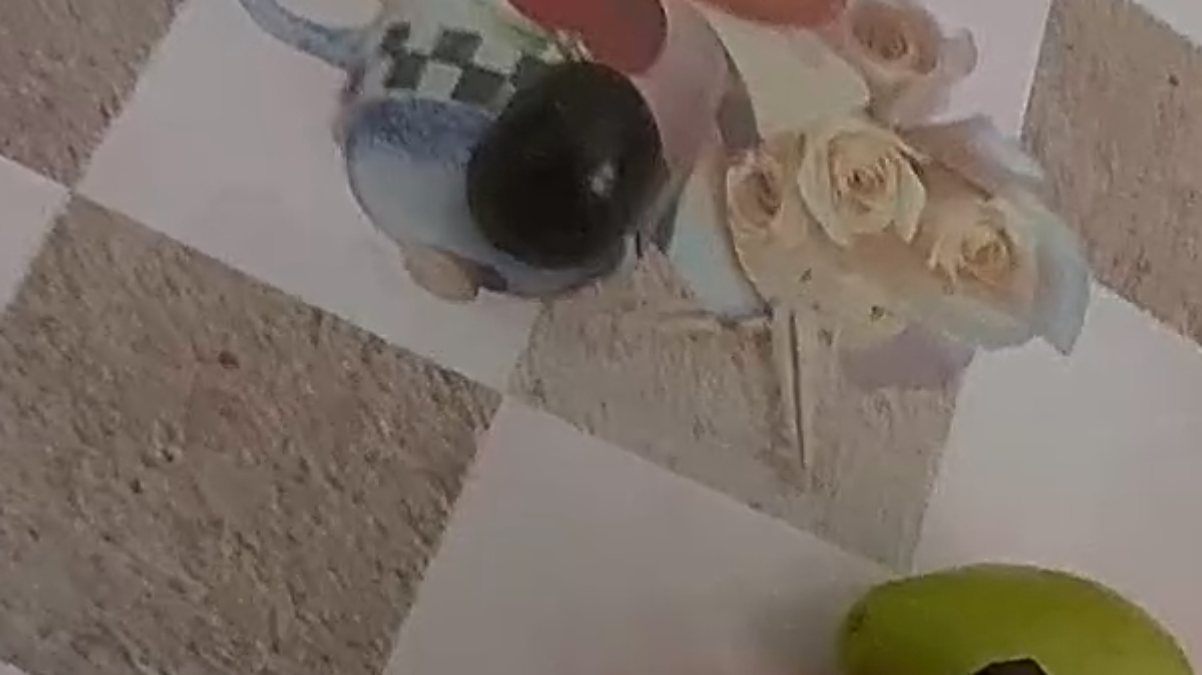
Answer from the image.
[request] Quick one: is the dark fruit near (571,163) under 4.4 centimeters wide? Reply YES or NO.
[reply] YES
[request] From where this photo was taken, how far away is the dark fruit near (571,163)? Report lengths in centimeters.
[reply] Maybe 15.6 centimeters.
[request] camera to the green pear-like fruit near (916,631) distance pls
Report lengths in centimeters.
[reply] I'd say 14.1 centimeters.
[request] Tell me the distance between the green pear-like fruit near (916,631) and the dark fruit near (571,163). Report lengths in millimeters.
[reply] 74 millimeters
